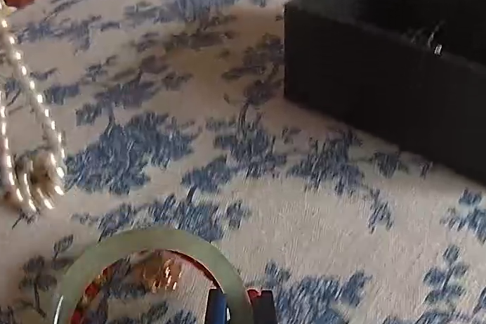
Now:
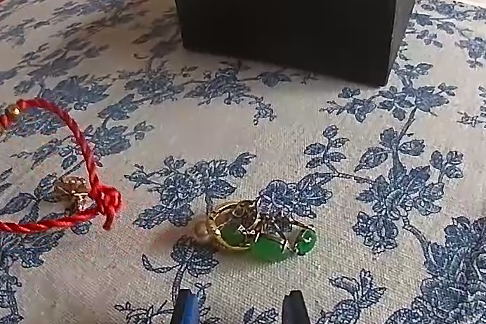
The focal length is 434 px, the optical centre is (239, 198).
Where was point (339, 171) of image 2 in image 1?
[458, 311]
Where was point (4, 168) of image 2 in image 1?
[63, 233]
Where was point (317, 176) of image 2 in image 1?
[435, 316]
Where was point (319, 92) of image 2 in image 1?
[439, 193]
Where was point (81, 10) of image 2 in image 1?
[158, 16]
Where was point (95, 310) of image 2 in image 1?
out of view
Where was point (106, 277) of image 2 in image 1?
out of view
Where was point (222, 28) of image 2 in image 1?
[337, 90]
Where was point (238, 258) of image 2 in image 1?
out of view
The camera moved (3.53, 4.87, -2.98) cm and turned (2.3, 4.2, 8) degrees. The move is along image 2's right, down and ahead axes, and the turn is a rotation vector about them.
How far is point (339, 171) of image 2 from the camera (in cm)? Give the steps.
Match in image 1: (458, 311)
Lens distortion: too large to triangulate
Depth ~ 17.9 cm
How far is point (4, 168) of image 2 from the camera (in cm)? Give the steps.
Match in image 1: (63, 233)
Lens distortion: too large to triangulate
Depth ~ 19.8 cm
